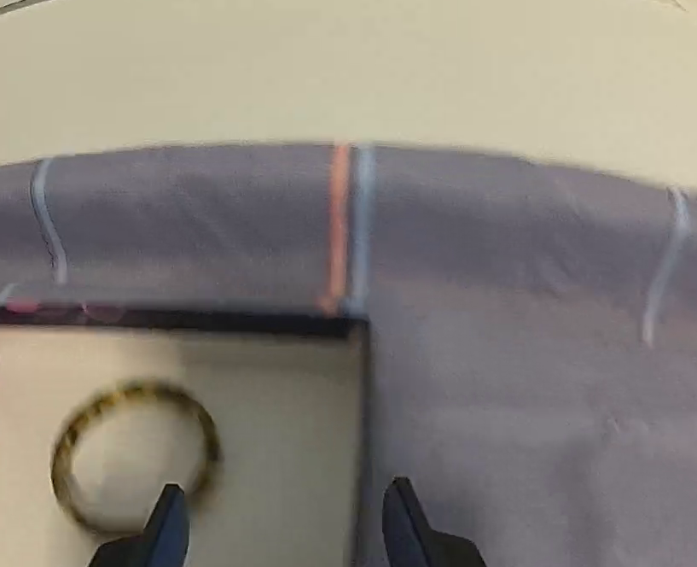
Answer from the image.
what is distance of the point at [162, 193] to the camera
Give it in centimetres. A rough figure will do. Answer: around 25 cm
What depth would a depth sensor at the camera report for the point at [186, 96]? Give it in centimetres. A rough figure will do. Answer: around 24 cm
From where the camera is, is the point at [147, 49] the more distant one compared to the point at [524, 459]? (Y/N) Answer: Y
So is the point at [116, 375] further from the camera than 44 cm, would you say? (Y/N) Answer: N
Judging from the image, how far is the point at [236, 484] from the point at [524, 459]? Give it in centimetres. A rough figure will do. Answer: around 10 cm
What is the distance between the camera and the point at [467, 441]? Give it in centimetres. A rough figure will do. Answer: around 17 cm
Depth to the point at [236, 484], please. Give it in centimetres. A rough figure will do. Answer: around 16 cm
